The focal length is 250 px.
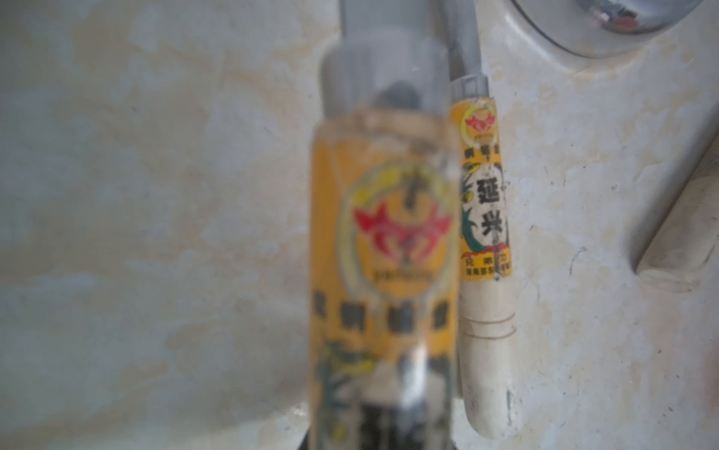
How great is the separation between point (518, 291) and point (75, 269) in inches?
6.58

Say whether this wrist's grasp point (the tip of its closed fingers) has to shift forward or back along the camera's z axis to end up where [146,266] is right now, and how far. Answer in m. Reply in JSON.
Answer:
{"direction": "back", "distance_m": 0.017}

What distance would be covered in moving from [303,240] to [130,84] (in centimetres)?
6.5

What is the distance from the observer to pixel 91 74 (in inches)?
2.77

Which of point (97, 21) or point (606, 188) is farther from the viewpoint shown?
point (606, 188)

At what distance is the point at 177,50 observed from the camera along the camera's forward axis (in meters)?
0.076

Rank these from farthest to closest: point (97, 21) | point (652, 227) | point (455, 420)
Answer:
point (652, 227) > point (455, 420) > point (97, 21)

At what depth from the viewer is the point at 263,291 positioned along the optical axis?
0.290 feet

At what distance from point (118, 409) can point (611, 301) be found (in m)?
0.228

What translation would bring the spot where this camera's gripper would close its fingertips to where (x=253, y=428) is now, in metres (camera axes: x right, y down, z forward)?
(-0.042, 0.014, -0.004)

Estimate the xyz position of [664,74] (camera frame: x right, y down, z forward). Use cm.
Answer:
(16.4, -8.6, 13.9)

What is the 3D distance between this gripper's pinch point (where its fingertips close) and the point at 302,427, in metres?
0.031

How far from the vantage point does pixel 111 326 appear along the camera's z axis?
0.077 meters

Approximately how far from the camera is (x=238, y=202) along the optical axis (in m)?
0.084

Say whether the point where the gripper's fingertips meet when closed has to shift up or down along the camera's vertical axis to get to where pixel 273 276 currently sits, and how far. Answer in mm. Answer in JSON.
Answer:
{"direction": "up", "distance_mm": 37}

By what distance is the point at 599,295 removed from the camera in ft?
0.459

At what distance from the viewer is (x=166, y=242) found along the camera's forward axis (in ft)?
0.259

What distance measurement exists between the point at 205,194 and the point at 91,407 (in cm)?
7.0

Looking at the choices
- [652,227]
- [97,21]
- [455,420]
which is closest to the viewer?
[97,21]

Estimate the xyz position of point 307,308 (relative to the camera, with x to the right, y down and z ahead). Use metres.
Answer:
(-0.022, 0.024, 0.093)

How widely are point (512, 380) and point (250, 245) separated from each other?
0.369 ft

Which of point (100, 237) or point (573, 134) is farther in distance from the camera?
point (573, 134)

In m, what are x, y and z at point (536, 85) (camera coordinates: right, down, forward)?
(0.077, -0.065, 0.115)

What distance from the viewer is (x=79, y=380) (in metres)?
0.075

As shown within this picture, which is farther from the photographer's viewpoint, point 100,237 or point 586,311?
point 586,311

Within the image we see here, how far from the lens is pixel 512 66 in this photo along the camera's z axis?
0.110 metres

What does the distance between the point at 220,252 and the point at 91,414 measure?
0.192 ft
